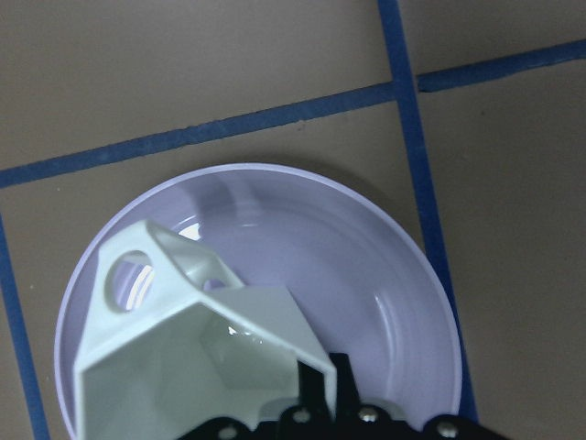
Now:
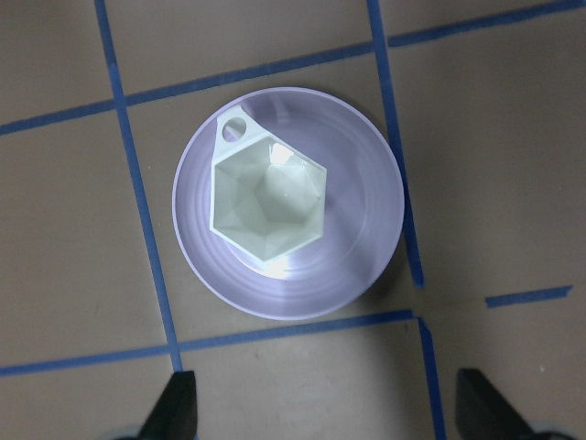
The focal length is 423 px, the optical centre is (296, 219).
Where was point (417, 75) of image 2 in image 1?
[470, 138]
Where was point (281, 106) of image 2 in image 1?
[243, 191]
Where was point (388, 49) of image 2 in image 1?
[419, 95]
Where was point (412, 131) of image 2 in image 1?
[463, 230]
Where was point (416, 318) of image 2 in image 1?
out of view
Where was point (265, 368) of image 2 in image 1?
out of view
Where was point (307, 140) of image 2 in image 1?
[287, 245]
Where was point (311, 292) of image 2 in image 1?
out of view
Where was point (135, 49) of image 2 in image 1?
[9, 99]
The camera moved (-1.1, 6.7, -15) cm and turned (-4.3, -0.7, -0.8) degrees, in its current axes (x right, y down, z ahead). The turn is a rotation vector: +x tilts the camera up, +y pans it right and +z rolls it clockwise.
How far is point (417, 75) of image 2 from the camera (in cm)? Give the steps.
Match in image 1: (470, 138)
Lens distortion: small
With the camera's turn undone = (470, 138) rotated by (4.3, 0.7, 0.8) degrees = (481, 107)
Shift in x = 481 - 417 = 64 px
Pixels from centre = 481 - 296 = 185 px
Depth = (focal length · move right - pixels from centre · move ahead) / shift = (423 · (-1.1) - 185 · (-15)) / 64 = (-465.3 - (-2775)) / 64 = 2309.7 / 64 = 36.1 cm
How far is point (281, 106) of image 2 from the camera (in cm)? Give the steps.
Match in image 1: (243, 191)
Lens distortion: small
With the camera's turn undone = (243, 191) rotated by (4.3, 0.7, 0.8) degrees = (248, 158)
Shift in y = 158 - 106 = 52 px
Pixels from centre = 158 - 219 = -61 px
Depth = (focal length · move down - pixels from centre · move ahead) / shift = (423 · 6.7 - (-61) · (-15)) / 52 = (2834.1 - 915) / 52 = 1919.1 / 52 = 36.9 cm
